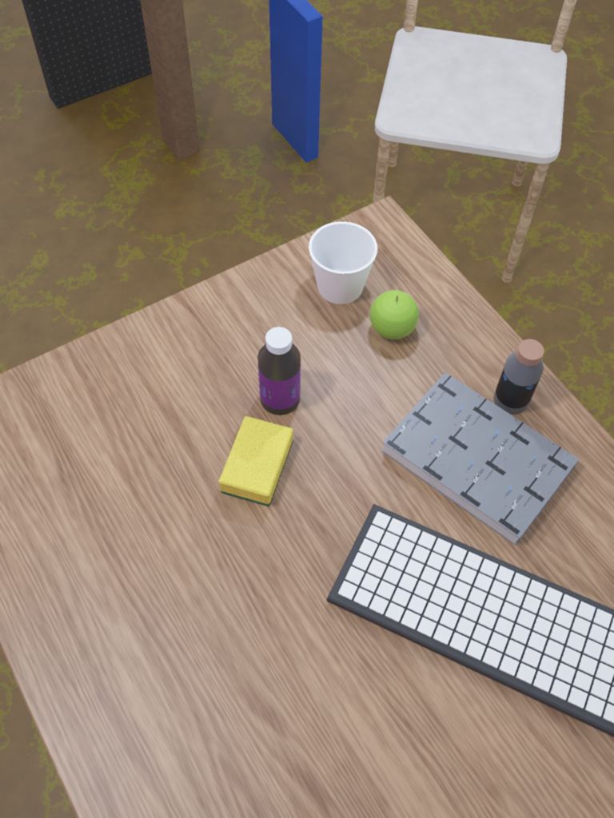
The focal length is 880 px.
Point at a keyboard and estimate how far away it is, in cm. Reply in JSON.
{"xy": [483, 615], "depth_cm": 96.5}
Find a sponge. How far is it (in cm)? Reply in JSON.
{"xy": [256, 461], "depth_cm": 104.6}
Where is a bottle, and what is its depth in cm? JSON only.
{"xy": [520, 377], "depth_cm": 105.4}
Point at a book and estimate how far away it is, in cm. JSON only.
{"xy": [480, 457], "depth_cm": 106.3}
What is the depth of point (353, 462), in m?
1.082
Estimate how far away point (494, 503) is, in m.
1.031
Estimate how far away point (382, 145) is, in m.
2.112
